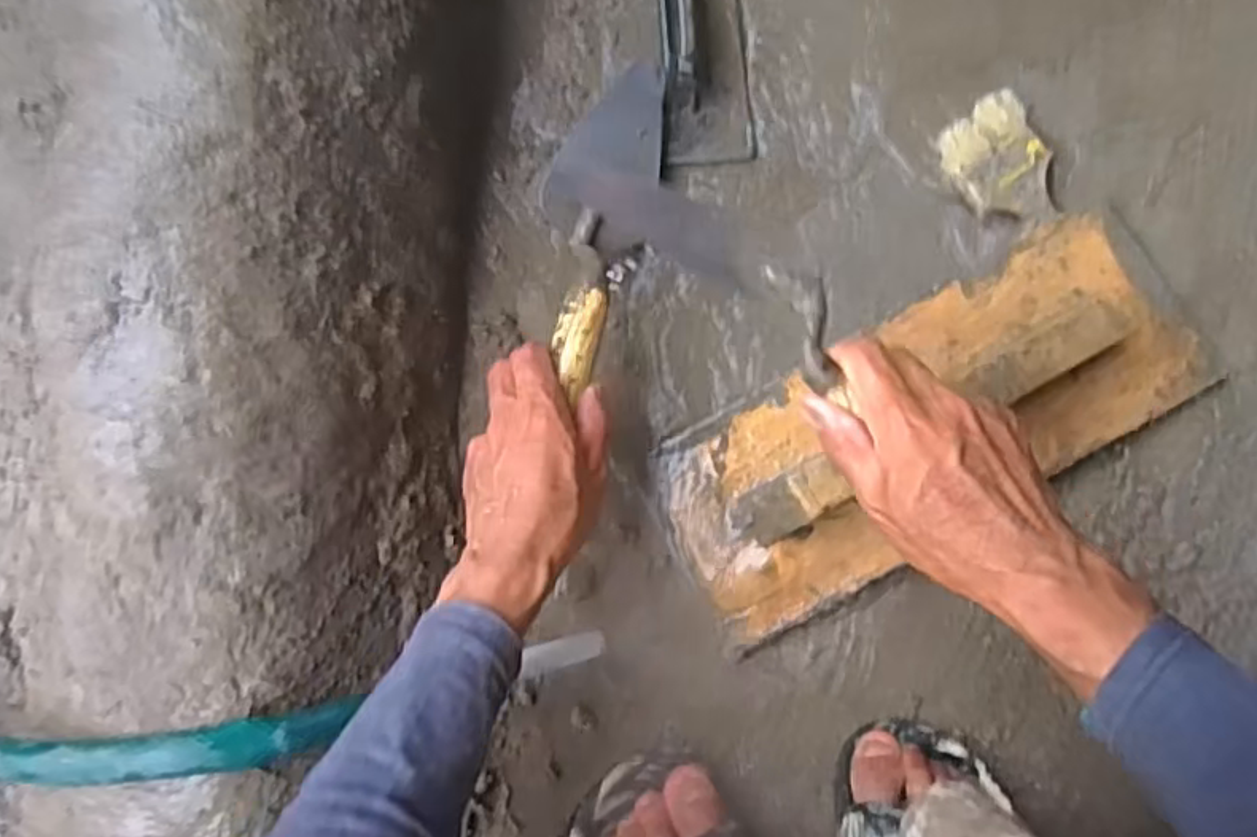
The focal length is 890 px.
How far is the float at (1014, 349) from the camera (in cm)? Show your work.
Endpoints: (686, 569), (1167, 287)
True size ≈ 39.0 cm
Apparent size = sqrt((1167 - 686)^2 + (569 - 287)^2) = 558 px
Distance from the camera = focal length * true size / apparent size = 890 * 39.0 / 558 = 62.2 cm
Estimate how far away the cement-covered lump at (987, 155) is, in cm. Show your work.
Endpoints: (1000, 88), (1001, 218)
True size ≈ 9.9 cm
Apparent size = sqrt((1001 - 1000)^2 + (218 - 88)^2) = 130 px
Distance from the camera = focal length * true size / apparent size = 890 * 9.9 / 130 = 67.8 cm
